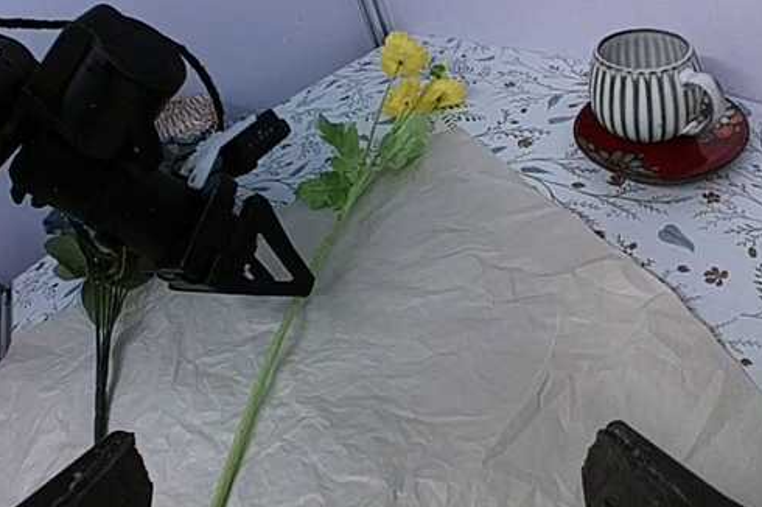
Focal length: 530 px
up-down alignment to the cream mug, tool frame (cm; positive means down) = -0.8
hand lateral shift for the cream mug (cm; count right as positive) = 22.0
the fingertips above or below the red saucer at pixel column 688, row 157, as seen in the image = below
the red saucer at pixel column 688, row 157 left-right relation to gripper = right
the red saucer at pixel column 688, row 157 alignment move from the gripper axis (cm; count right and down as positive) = 26.3, 4.4
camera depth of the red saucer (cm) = 37.0
